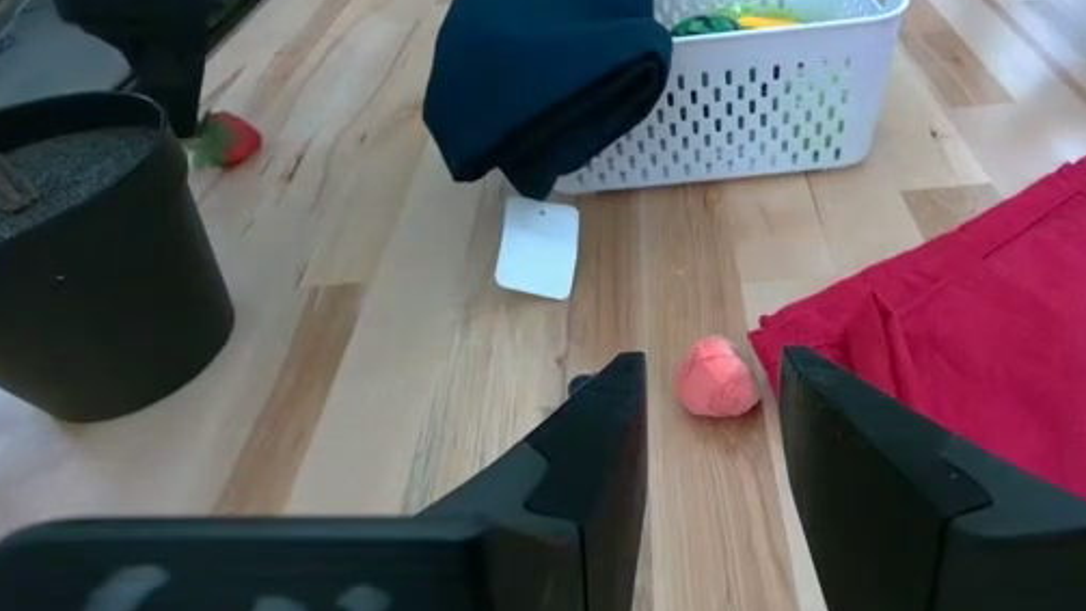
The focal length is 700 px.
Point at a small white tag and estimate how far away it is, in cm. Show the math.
Location: (538, 253)
Edges: (502, 242), (576, 254)
Span in the image = sqrt((576 - 502)**2 + (254 - 242)**2) = 75 px
Actual span ~ 3.5 cm
Depth = focal length * actual span / span in the image = 700 * 3.5 / 75 = 32.7 cm
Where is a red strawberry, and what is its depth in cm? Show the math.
Location: (227, 141)
Edges: (225, 113), (225, 167)
Span in the image = 167 - 113 = 54 px
Actual span ~ 3.4 cm
Depth = focal length * actual span / span in the image = 700 * 3.4 / 54 = 44.1 cm
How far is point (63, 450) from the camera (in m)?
0.281
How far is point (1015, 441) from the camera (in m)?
0.232
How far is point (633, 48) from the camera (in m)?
0.280
